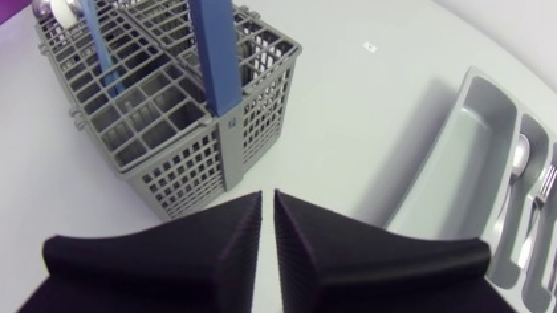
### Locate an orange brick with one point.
There isn't an orange brick in this view.

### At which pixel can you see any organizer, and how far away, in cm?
(463, 141), 32.2 cm

